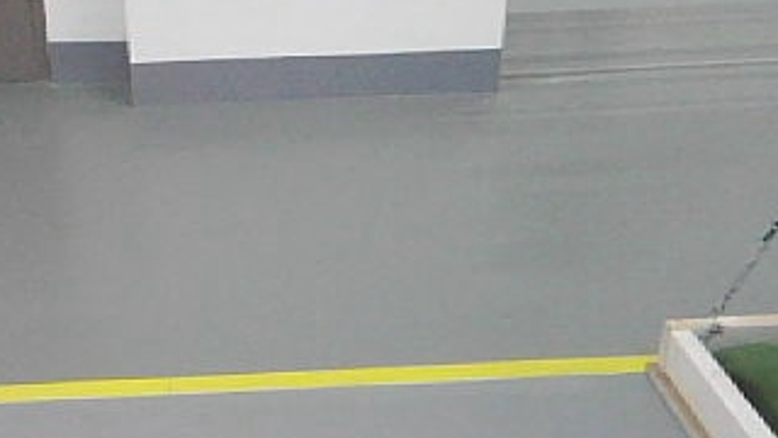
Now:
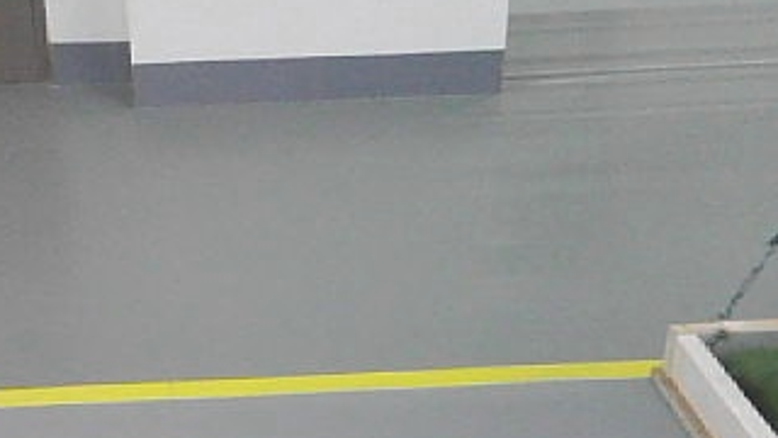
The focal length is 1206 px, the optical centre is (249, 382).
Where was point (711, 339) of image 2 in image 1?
[705, 334]
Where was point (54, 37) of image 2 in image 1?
[53, 37]
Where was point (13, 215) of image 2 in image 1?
[12, 213]
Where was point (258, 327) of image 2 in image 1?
[257, 323]
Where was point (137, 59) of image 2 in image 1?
[136, 58]
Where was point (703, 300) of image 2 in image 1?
[699, 296]
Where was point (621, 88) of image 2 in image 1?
[617, 87]
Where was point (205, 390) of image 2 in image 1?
[204, 385]
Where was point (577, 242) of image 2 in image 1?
[573, 239]
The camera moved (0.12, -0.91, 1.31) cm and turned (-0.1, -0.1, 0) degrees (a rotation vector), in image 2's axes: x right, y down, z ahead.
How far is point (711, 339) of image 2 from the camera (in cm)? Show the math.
Same point in image 1: (705, 334)
Lens distortion: small
Without the rotation = (705, 334) rotated by (0.1, 0.1, 0) degrees = (707, 332)
Disparity in y = 332 - 339 = -7 px, too small to triangulate
Estimated depth ≈ 179.4 cm
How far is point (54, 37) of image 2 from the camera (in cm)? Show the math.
Same point in image 1: (53, 37)
Lens distortion: small
Without the rotation = (53, 37) rotated by (0.1, 0.1, 0) degrees = (55, 35)
Disparity in y = 35 - 37 = -2 px, too small to triangulate
Estimated depth ≈ 322.7 cm
